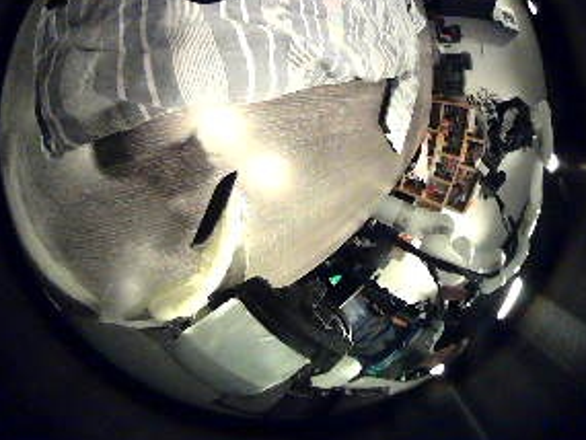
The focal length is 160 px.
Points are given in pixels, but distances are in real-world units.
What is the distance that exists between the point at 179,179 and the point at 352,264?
20.19 inches

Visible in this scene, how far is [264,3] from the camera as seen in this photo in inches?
0.96

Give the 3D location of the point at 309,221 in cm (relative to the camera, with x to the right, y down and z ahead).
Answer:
(1.9, 0.2, 19.6)

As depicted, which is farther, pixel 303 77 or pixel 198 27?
pixel 303 77

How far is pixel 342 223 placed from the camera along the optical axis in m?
0.268

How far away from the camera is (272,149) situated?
10.7cm

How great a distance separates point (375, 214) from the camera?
1.672ft

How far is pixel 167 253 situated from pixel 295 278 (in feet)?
0.684

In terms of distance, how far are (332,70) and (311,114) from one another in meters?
0.044

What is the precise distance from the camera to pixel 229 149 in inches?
3.47

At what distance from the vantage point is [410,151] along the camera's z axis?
401mm

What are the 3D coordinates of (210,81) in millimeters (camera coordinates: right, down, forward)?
(-38, -57, 44)

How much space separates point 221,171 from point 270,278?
0.177 m

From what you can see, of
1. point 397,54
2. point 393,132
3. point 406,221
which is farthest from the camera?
point 406,221

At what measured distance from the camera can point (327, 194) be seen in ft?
0.622

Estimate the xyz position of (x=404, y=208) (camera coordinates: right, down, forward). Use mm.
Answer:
(339, 0, 445)

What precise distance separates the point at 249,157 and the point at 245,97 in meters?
0.045

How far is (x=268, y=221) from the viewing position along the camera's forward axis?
0.152m

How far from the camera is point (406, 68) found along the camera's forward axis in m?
0.125

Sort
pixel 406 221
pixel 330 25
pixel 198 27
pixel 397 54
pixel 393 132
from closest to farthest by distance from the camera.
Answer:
pixel 198 27 < pixel 330 25 < pixel 397 54 < pixel 393 132 < pixel 406 221

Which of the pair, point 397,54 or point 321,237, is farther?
point 321,237

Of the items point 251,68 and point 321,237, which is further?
point 321,237

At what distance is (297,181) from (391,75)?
0.620 ft
